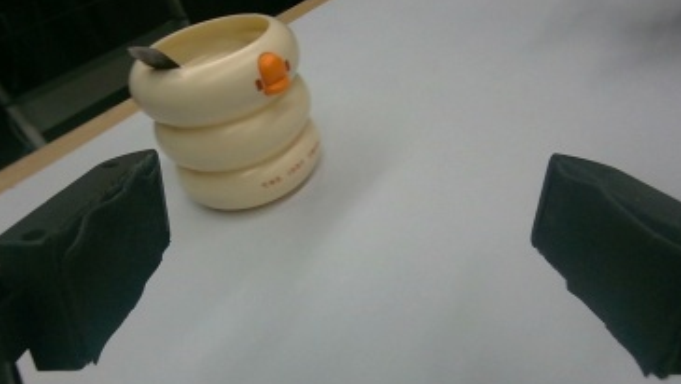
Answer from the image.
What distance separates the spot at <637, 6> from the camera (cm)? about 40.4 cm
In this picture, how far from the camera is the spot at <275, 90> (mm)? about 216 mm
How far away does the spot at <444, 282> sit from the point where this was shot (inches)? about 7.8 in
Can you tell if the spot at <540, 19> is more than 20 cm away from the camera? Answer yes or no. yes
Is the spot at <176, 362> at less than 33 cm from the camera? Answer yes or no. yes
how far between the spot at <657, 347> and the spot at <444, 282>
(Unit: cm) about 13.2 cm
